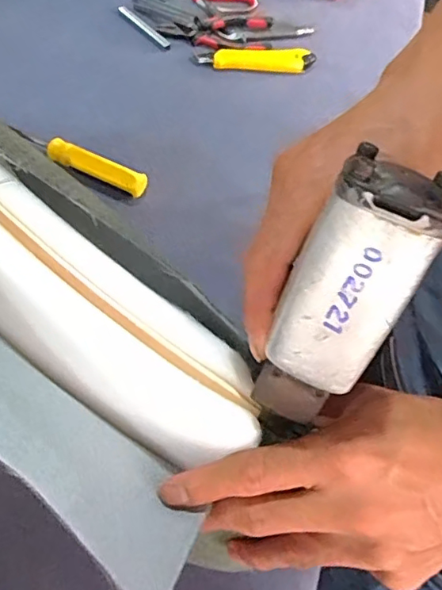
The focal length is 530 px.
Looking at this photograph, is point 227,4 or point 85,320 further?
point 227,4

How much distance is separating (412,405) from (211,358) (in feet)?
0.32

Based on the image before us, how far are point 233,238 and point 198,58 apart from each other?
0.27 m

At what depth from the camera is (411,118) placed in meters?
0.24

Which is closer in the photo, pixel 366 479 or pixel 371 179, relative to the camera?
pixel 371 179

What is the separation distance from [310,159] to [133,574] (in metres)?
0.19

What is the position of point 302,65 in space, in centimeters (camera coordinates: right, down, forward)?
(10.6, -30.3, 69.4)

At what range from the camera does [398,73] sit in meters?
0.26

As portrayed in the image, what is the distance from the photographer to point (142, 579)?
22.0cm

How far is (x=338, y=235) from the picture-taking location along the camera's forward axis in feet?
0.65

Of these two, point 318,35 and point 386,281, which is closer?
point 386,281

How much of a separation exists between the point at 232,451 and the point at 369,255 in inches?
4.67

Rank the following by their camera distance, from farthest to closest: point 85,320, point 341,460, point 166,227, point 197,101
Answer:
point 197,101 > point 166,227 > point 85,320 > point 341,460

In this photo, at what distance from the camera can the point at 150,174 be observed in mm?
575

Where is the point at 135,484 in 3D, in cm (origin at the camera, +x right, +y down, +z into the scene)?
(-4.3, 9.1, 26.4)

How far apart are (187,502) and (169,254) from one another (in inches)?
13.03

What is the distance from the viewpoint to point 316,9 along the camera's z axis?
30.26 inches

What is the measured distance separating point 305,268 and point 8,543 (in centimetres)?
30.7

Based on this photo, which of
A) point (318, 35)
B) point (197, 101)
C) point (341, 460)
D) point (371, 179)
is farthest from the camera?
point (318, 35)

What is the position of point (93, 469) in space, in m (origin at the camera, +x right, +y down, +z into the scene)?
(-0.061, 0.082, 0.254)

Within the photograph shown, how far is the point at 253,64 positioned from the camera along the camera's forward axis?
0.68 metres

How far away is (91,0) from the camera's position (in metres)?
0.72

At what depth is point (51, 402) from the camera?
27.7cm
